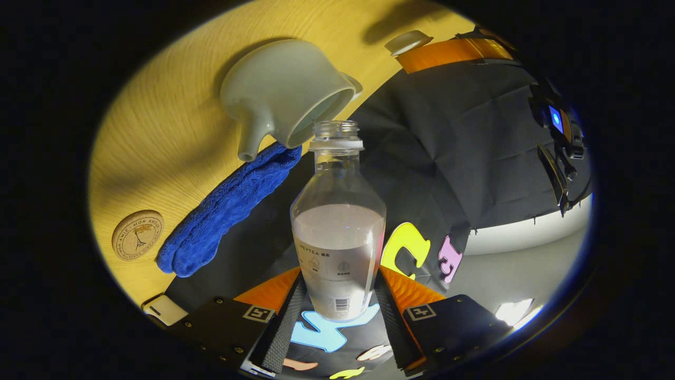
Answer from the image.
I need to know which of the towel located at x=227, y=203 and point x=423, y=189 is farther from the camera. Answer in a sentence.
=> Comparing how far the towel located at x=227, y=203 and point x=423, y=189 are from the camera, the farther is point x=423, y=189.
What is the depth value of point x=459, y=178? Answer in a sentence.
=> Point x=459, y=178 appears at a camera distance of 76.0 cm.
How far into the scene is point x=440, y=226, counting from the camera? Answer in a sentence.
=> As far as I can tell, point x=440, y=226 is 89.7 cm from the camera.
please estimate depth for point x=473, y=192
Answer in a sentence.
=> From the viewpoint of this photo, point x=473, y=192 is 75.0 cm away.
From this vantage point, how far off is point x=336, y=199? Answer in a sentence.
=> Along the camera's viewing axis, point x=336, y=199 is 8.5 cm out.
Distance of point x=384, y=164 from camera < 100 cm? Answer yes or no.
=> yes
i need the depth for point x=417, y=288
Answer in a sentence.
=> As far as I can tell, point x=417, y=288 is 8.3 cm from the camera.
